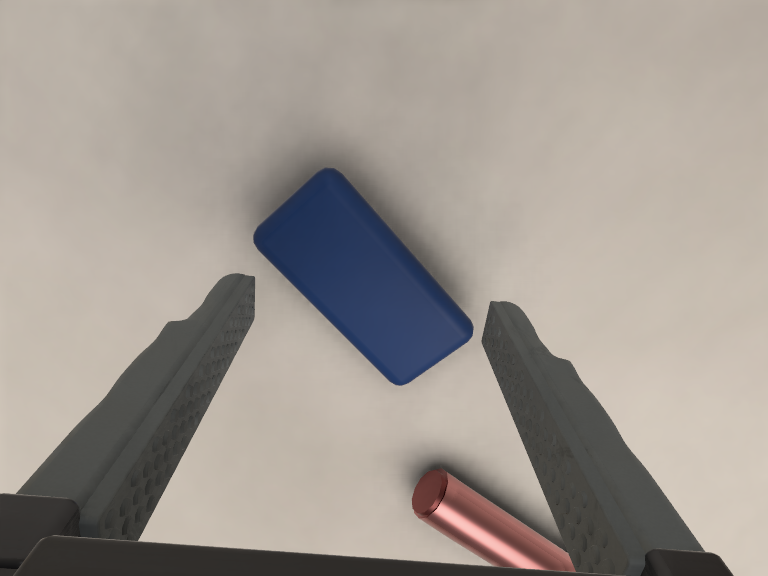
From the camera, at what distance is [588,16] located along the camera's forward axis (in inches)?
6.61

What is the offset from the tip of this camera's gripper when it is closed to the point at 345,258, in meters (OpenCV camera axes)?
(-0.010, -0.019, 0.010)

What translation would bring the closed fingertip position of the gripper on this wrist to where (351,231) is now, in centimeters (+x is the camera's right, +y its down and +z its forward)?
(-0.8, -2.8, 0.6)

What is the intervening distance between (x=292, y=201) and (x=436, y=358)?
84 mm

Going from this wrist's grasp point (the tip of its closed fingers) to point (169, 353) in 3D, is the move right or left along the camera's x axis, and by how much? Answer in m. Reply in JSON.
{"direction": "left", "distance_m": 0.046}

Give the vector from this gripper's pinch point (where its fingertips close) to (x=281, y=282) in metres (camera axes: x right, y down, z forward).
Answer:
(-0.040, -0.010, 0.037)

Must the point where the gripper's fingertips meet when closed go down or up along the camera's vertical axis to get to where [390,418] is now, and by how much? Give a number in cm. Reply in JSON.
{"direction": "down", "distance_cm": 5.6}

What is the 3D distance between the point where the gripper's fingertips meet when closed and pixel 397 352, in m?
0.033

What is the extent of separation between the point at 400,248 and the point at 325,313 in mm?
40

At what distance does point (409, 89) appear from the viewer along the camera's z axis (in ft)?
0.578

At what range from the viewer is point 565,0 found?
6.53 inches

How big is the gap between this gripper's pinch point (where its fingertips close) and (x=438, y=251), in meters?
0.048

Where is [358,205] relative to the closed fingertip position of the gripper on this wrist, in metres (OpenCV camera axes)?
(-0.005, -0.037, 0.004)

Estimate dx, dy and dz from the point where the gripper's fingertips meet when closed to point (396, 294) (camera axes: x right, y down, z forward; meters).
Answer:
(0.009, -0.005, 0.015)

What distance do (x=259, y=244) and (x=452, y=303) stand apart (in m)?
0.077

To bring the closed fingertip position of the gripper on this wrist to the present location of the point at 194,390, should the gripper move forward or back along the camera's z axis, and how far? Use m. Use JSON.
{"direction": "back", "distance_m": 0.060}

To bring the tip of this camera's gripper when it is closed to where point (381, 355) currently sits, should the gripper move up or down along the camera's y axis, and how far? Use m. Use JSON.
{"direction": "down", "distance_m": 0.020}

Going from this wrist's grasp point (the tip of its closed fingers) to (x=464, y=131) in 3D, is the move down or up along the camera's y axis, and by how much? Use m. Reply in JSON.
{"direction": "up", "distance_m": 0.067}

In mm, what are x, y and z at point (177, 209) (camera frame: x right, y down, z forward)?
(-83, -32, 192)

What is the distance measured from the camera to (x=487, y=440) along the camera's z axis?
0.783 ft
